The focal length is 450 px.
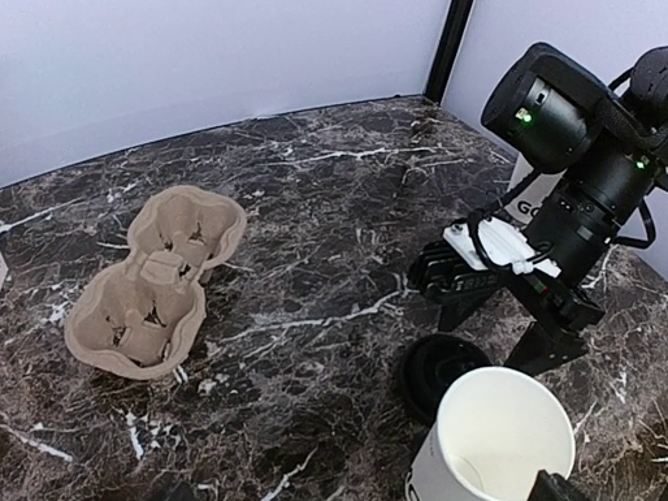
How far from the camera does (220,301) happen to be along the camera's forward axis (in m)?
0.396

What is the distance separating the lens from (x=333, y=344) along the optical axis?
0.382 metres

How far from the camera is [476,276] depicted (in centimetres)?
24.2

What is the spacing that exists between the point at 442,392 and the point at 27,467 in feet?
1.087

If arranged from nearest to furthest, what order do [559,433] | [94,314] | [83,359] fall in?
[559,433]
[83,359]
[94,314]

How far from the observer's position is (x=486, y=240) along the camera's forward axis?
0.827ft

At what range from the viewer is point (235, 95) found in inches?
25.45

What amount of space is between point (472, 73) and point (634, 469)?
29.52 inches

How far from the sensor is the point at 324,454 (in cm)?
30.6

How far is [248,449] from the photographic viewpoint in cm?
30.0

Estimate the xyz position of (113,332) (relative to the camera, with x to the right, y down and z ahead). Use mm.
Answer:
(-185, 67, 339)

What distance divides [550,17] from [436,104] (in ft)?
0.913

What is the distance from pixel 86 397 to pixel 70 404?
14 millimetres

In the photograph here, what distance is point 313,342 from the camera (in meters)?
0.379

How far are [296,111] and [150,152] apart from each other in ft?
0.925

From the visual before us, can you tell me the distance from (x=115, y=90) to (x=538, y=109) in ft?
1.699

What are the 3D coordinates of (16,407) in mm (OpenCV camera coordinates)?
(-257, 122, 280)

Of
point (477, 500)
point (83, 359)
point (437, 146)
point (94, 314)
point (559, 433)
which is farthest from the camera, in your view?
point (437, 146)

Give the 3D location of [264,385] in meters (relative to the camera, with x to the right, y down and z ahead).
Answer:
(-0.056, 0.107, 0.342)

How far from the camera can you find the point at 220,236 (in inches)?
17.08

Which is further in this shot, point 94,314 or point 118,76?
point 118,76

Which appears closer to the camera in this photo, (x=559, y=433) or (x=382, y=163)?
(x=559, y=433)
